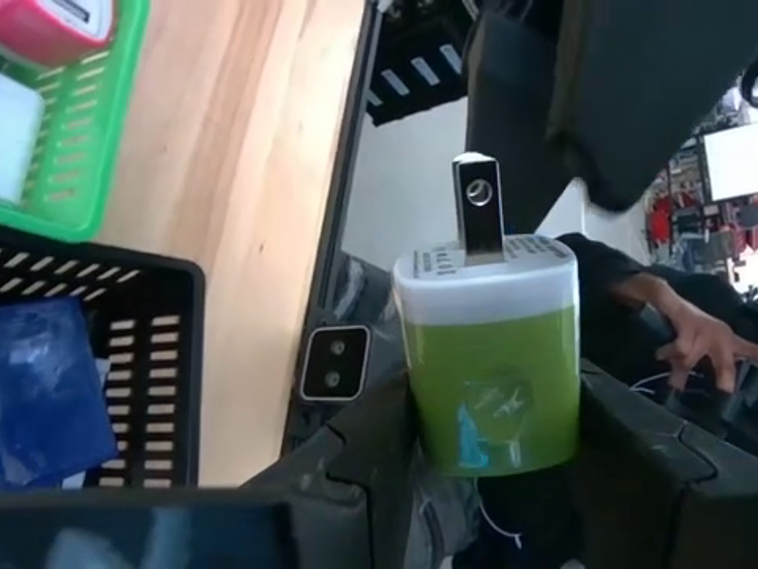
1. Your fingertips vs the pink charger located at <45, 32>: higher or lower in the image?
In the image, the fingertips appear lower than the pink charger located at <45, 32>.
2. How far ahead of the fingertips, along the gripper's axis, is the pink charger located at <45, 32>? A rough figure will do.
Around 0.10 m to go.
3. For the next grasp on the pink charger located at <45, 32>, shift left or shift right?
Left!
